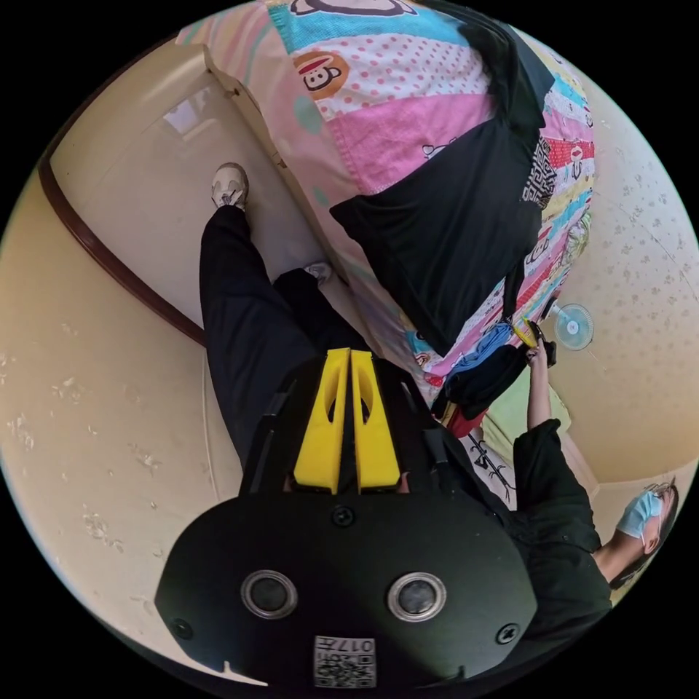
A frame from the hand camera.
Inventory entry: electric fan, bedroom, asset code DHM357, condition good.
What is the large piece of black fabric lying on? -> the patterned bed cover
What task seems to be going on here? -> Someone seems to be handling or folding clothes on a bed with hand-held grippers.
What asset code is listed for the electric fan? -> DHM357
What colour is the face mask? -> The face mask is light blue.
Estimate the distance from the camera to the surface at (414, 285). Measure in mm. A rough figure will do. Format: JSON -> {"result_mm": 304}
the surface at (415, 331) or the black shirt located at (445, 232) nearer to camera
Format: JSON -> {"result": "black shirt located at (445, 232)"}
